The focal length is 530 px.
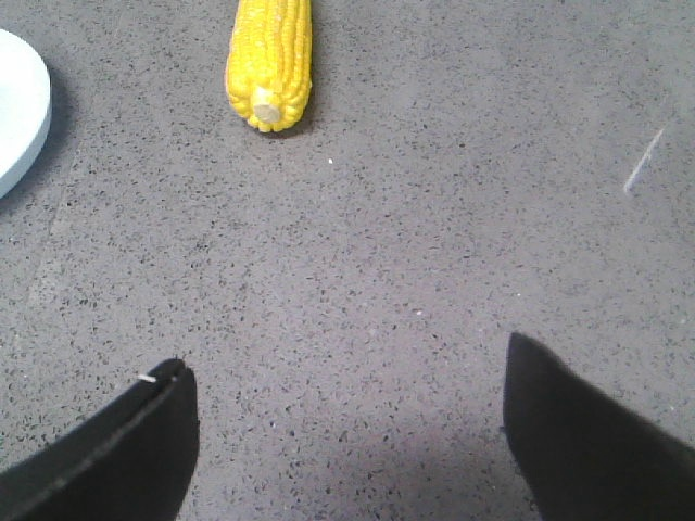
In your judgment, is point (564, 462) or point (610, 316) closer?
point (564, 462)

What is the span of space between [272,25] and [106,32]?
0.15 meters

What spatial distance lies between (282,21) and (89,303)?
0.20m

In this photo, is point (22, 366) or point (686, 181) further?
point (686, 181)

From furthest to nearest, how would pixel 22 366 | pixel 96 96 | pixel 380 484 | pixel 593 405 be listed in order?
1. pixel 96 96
2. pixel 22 366
3. pixel 380 484
4. pixel 593 405

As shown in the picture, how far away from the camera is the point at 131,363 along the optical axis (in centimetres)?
25.8

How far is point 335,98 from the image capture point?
1.170 feet

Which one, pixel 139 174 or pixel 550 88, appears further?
pixel 550 88

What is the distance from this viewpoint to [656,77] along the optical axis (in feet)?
1.22

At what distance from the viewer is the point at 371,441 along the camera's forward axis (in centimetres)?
24.0

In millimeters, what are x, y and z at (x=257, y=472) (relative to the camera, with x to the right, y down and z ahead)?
(-37, 97, 233)

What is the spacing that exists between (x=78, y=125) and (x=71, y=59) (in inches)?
2.62

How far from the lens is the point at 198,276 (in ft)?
0.93

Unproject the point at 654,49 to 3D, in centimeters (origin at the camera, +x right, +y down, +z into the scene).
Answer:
(22.2, -14.2, 38.6)

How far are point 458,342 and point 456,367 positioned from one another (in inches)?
0.51

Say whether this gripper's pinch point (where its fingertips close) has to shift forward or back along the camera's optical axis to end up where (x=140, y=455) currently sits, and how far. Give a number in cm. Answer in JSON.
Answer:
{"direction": "back", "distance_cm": 2.8}

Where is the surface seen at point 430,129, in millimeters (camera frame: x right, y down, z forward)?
(55, -76, 342)

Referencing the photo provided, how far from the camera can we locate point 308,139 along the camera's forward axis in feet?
1.10

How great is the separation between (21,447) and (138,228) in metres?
0.12

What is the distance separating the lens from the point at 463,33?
394 millimetres

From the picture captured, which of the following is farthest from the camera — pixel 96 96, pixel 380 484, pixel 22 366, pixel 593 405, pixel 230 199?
pixel 96 96

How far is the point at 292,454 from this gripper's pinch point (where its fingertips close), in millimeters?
137

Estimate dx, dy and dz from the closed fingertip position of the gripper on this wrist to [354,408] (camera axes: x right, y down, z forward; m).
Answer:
(0.002, 0.042, 0.131)

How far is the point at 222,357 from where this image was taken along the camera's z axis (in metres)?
0.26

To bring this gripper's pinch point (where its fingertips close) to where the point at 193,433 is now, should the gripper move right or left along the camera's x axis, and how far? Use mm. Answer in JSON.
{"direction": "left", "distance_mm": 35}

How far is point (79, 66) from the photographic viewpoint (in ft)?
1.21

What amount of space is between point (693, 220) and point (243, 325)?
0.843 ft
